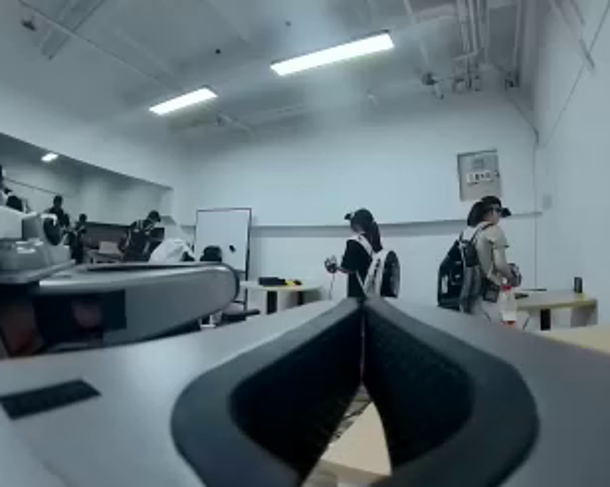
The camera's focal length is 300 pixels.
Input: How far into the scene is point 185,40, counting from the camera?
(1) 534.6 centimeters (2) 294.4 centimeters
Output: 2
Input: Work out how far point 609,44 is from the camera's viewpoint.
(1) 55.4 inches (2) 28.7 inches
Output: 2
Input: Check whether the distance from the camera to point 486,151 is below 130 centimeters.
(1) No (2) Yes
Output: 1
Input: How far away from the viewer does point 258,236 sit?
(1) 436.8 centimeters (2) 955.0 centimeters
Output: 1
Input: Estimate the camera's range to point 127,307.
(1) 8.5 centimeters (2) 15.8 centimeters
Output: 2
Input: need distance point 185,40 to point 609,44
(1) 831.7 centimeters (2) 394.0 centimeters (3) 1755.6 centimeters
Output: 2
